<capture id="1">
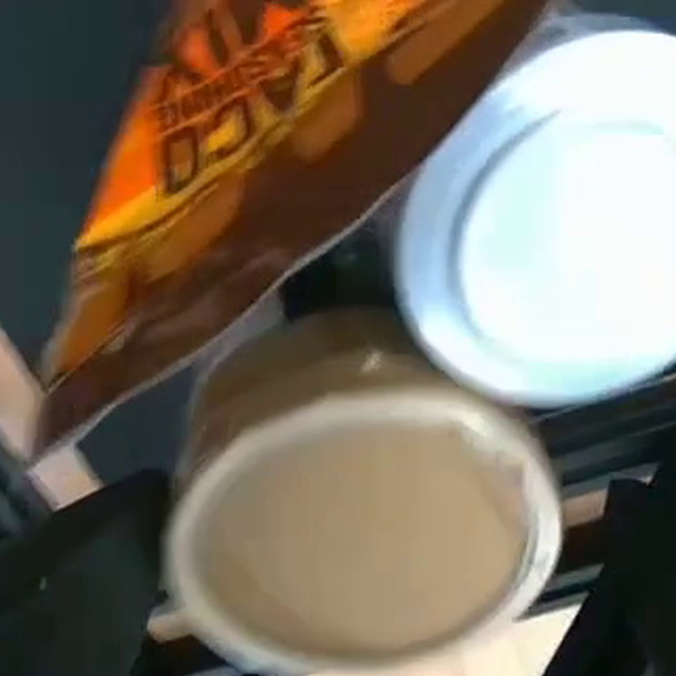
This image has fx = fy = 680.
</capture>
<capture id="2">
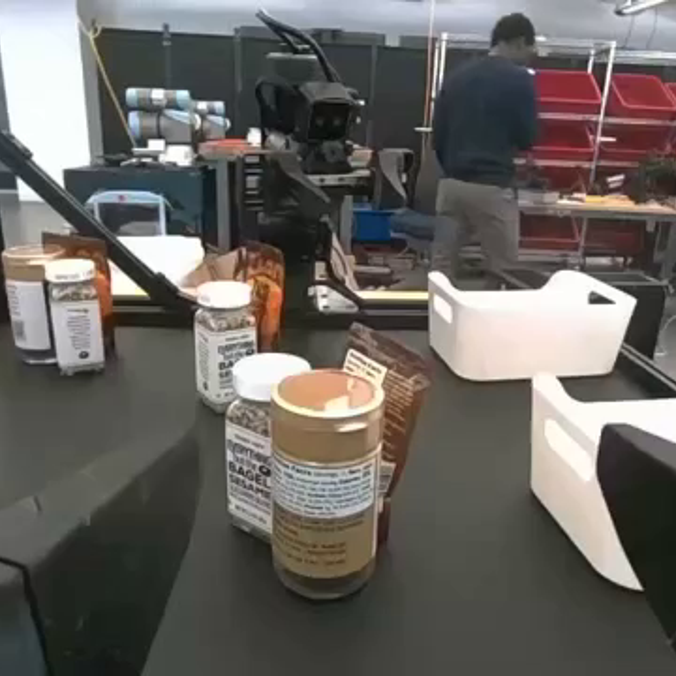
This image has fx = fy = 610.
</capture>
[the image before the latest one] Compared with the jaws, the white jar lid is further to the right in the image.
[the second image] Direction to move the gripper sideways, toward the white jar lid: left.
